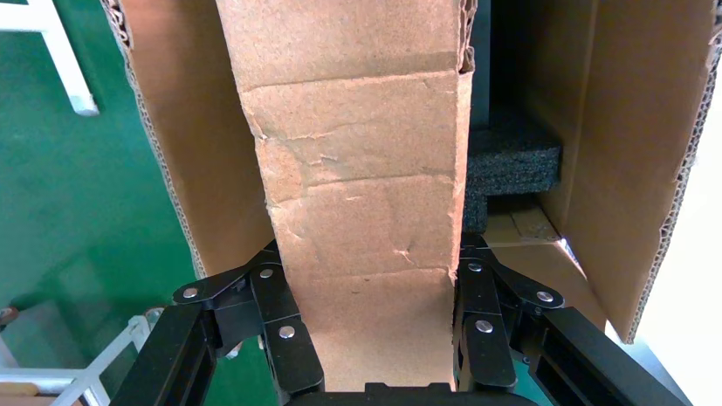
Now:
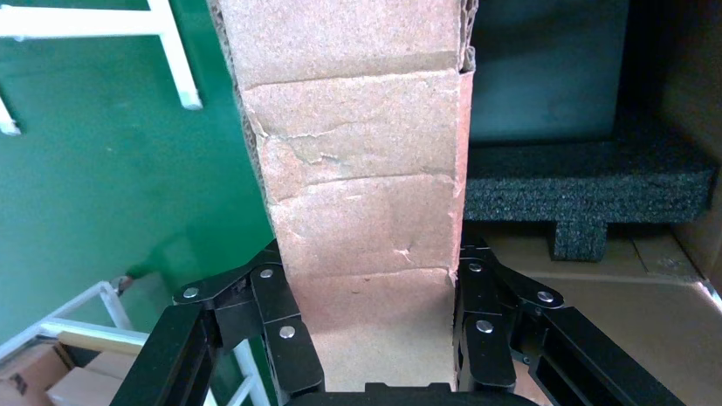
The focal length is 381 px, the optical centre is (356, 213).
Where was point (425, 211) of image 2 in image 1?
moved
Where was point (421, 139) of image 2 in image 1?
moved
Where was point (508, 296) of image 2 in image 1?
on the gripper
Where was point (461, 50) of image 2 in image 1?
on the gripper
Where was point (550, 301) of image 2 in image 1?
on the gripper
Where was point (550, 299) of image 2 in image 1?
on the gripper
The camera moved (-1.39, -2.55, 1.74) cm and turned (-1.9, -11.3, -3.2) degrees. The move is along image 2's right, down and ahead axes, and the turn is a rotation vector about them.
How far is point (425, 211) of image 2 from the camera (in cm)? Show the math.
Same point in image 1: it moved, so can't triangulate
Depth: about 10.8 cm
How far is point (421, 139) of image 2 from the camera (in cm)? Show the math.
Same point in image 1: it moved, so can't triangulate
Depth: about 9.8 cm
